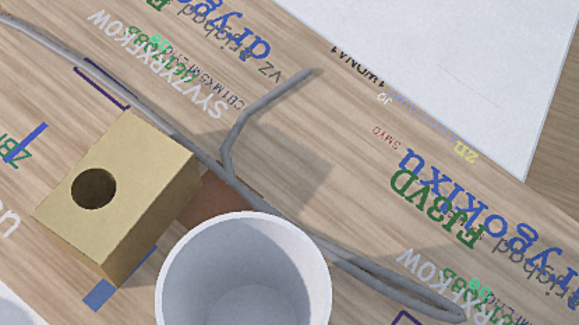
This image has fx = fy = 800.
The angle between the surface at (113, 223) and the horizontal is 0°.
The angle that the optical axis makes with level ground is 67°.
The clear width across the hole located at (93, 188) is 23 mm.
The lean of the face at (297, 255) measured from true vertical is 8°.
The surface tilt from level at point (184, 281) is 82°.
